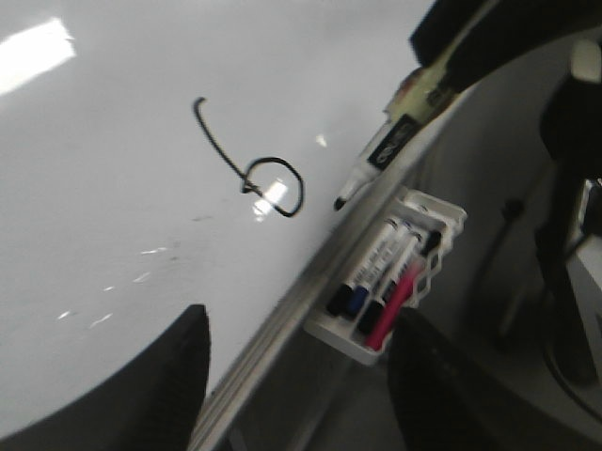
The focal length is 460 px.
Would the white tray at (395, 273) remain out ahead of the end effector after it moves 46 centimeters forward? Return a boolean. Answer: false
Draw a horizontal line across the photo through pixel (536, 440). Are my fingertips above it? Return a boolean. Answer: True.
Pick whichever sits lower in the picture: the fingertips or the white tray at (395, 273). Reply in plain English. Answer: The fingertips are lower in the picture.
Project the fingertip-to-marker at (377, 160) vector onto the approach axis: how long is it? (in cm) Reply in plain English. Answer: In the pointing direction, the distance still to close between the jaws and the marker at (377, 160) is 12.1 centimeters.
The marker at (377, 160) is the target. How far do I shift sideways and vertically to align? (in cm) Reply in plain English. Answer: The end effector points straight at the marker at (377, 160) after shifting 3.9 centimeters right and 1.4 centimeters up.
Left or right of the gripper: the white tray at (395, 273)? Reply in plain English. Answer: To reach the white tray at (395, 273), the hand has to go right.
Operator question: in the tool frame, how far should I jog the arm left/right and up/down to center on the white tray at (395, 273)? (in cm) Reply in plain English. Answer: The in-plane displacement from the gripper axis to the white tray at (395, 273) amounts to 10.6 centimeters right and 16.9 centimeters down.
